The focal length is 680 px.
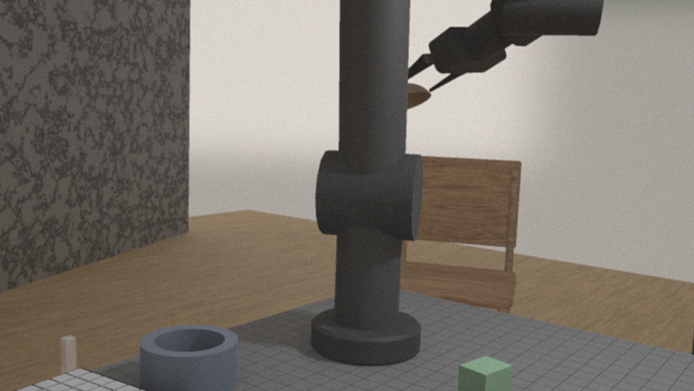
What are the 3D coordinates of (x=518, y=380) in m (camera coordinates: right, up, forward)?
(0.198, -0.214, 0.794)

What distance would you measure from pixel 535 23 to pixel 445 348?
16.96 inches

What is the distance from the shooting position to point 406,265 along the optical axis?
2453mm

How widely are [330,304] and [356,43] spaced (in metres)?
0.454

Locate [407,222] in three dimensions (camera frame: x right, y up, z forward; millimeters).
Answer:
(72, -31, 808)

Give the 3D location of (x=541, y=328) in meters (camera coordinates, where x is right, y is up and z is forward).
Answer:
(0.282, -0.193, 0.993)

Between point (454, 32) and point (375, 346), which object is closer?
point (375, 346)

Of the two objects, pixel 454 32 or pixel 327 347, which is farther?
pixel 454 32

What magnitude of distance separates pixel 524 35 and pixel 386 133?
252mm

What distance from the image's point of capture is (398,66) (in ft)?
2.612

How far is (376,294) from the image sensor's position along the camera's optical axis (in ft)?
2.748

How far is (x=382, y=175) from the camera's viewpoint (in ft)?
2.667

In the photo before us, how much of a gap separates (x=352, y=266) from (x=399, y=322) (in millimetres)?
106

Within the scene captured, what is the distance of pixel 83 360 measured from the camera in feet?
8.730

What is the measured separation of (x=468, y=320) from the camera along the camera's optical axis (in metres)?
1.021

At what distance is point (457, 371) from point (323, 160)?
299 millimetres

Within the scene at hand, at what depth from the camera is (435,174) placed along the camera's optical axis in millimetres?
2444

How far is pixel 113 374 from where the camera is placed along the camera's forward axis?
2.520 feet

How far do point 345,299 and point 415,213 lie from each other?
0.137m

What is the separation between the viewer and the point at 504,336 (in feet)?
3.119
